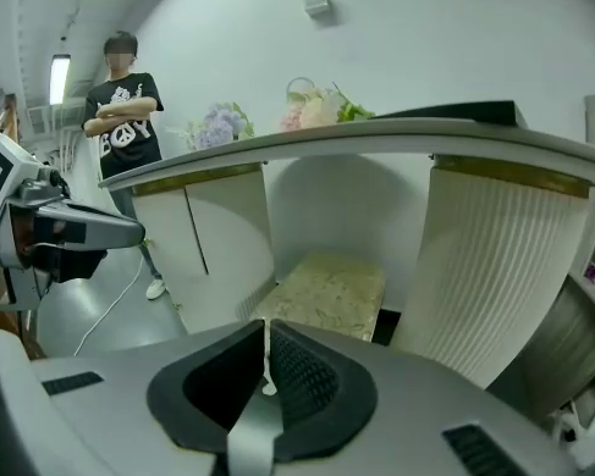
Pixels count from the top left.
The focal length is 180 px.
Question: camera to pixel (279,230) distance pls
Answer: 0.891 meters

Question: How far would I have to move to get from pixel (412,169) to the black shirt @ (128,127) in a straight line?
Answer: 1.300 meters

Question: Say whether the black shirt @ (128,127) is located less than 0.29 meters from the camera that shot this. True or false?
Answer: false

Question: Quick one: depth of pixel (314,95)?
Answer: 0.199 meters

